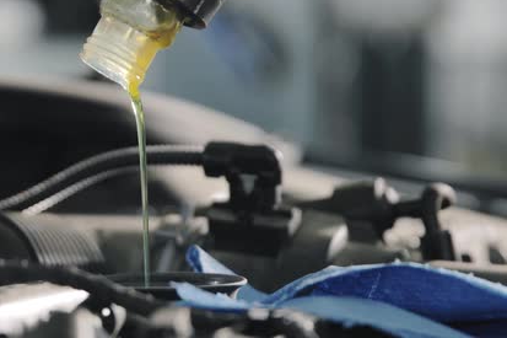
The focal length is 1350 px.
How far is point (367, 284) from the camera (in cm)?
65.1
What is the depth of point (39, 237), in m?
0.835
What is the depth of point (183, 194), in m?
1.096
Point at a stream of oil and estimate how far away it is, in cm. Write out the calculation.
Position in the image: (140, 122)
Edges: (145, 284), (150, 33)
Size in pixels = √((150 − 145)² + (284 − 33)²) = 251 px
Actual size ≈ 13.0 cm
Depth = focal length × actual size / size in pixels = 1350 × 13.0 / 251 = 69.9 cm
